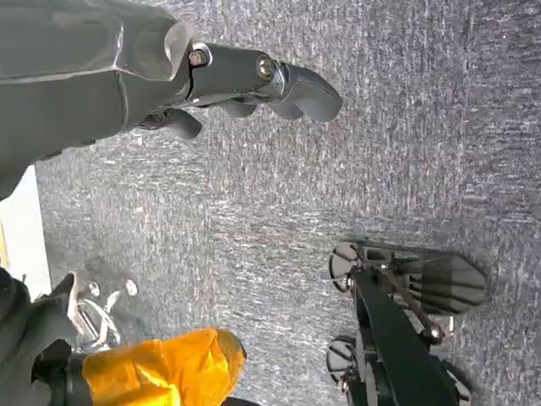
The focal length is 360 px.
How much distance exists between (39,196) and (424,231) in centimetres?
122.8

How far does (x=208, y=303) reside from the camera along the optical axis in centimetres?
86.7

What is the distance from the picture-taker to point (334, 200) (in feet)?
2.128

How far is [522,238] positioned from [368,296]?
9.40 inches

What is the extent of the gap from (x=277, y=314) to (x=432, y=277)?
0.326m

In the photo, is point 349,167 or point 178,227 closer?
point 349,167

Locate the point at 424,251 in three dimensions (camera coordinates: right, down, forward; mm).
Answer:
(236, 75, 573)

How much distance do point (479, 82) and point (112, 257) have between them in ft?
3.210

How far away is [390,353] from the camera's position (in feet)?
1.116

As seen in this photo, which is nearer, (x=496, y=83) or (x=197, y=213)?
(x=496, y=83)

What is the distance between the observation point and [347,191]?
0.635 metres

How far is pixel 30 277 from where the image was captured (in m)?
1.260

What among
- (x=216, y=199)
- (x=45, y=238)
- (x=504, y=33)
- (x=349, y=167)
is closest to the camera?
(x=504, y=33)

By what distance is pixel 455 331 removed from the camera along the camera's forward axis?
587 millimetres

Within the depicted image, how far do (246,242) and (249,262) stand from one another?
0.045m

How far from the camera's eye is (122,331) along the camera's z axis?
109.0 centimetres

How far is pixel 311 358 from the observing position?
742 millimetres

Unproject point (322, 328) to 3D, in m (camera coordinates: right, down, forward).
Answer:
(0.100, 0.246, 0.714)

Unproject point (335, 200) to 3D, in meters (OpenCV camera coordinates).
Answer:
(0.112, -0.003, 0.649)

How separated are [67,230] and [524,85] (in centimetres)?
122.3

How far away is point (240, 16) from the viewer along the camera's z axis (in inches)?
26.48

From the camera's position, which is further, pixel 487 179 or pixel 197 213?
pixel 197 213

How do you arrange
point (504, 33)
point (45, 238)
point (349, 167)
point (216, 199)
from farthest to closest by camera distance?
point (45, 238) → point (216, 199) → point (349, 167) → point (504, 33)
